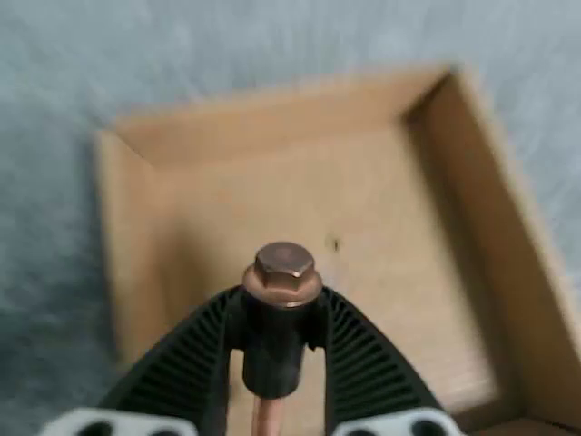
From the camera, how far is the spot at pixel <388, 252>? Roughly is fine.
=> Approximately 192mm
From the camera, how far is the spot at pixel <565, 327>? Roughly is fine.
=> Approximately 150mm
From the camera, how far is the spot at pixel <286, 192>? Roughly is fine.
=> Approximately 199mm
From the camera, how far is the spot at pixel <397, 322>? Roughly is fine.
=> Approximately 183mm
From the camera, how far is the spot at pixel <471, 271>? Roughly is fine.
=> Approximately 191mm
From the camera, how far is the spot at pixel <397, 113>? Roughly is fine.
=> Approximately 201mm
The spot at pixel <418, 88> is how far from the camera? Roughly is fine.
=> Approximately 189mm
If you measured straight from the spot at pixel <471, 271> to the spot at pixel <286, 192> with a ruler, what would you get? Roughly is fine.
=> Approximately 95mm
